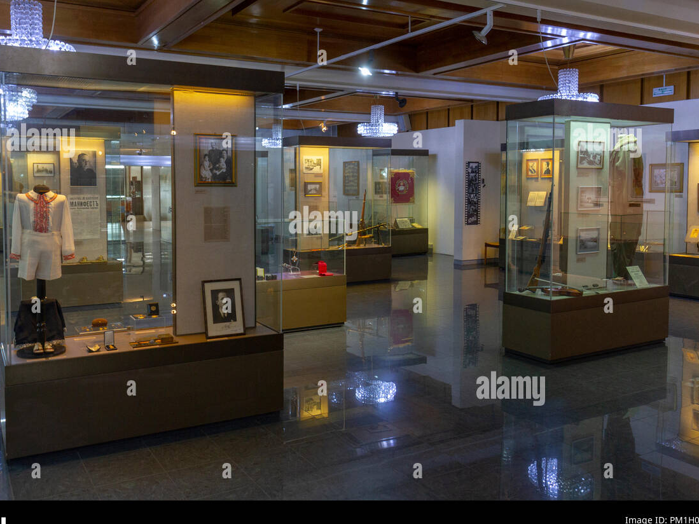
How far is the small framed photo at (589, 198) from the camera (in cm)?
675.8
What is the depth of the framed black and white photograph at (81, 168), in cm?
457.4
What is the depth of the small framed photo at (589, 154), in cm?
672.7
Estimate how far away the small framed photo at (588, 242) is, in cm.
673.0
